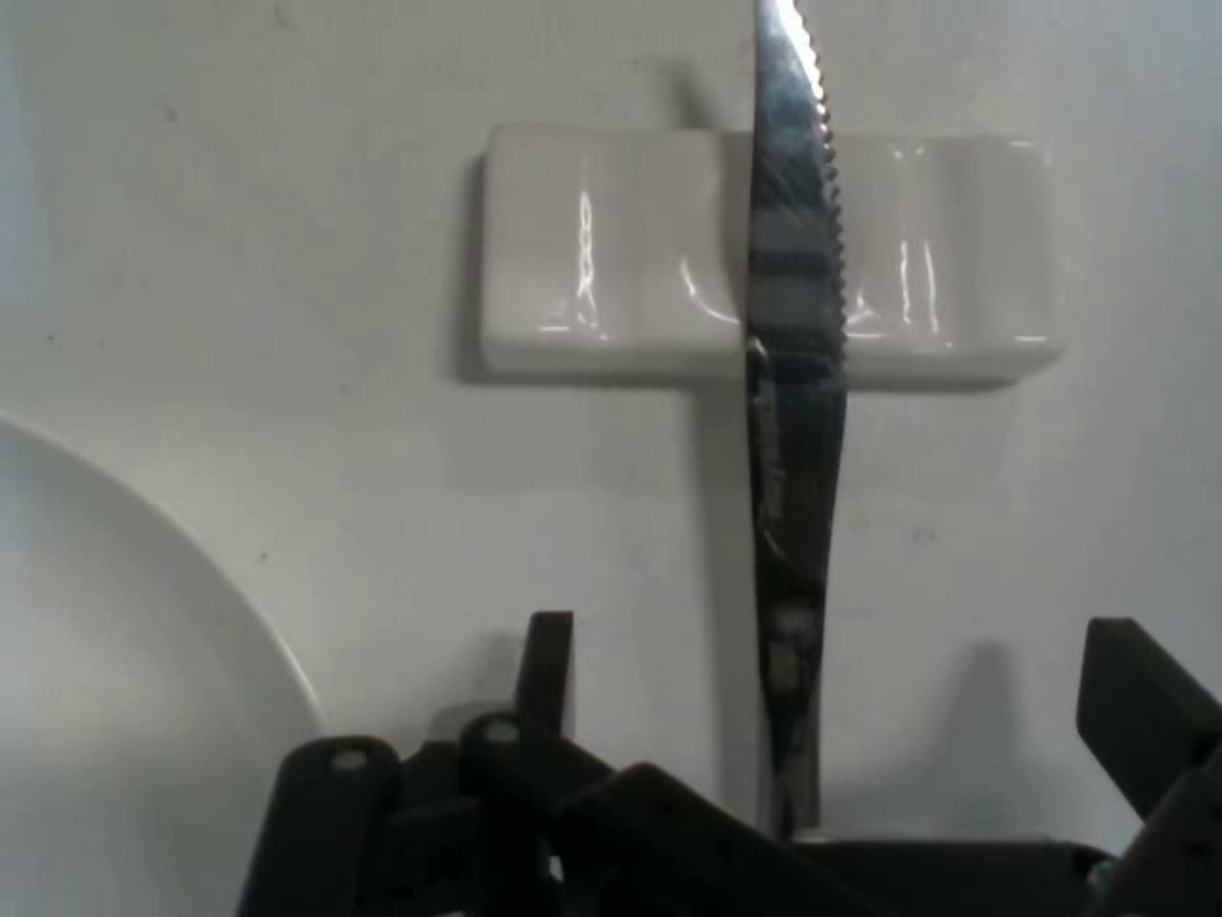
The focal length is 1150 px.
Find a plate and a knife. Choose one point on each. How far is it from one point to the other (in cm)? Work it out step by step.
Plate: pixel (155, 705), depth ≈ 19.8 cm
Knife: pixel (795, 291), depth ≈ 20.0 cm
Gap in the image plane ≈ 13.0 cm
Depth gap = 20.0 - 19.8 = 0.2 cm
Distance = √(gap in the image plane² + depth gap²) = √(13.0² + 0.2²) = 13.0 cm
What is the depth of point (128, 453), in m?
0.212
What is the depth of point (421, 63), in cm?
22.3
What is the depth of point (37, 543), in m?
0.196
